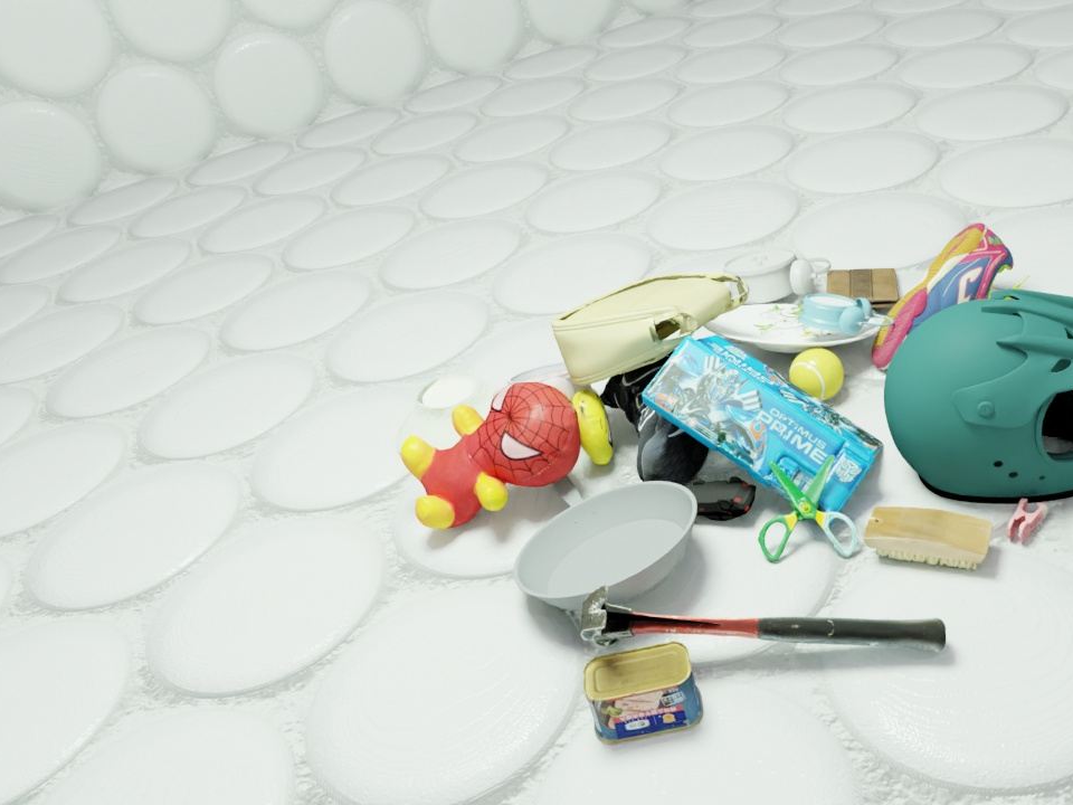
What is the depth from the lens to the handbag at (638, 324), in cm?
124.8
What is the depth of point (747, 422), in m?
1.086
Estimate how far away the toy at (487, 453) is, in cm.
117.7
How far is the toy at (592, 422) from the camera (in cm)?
122.7
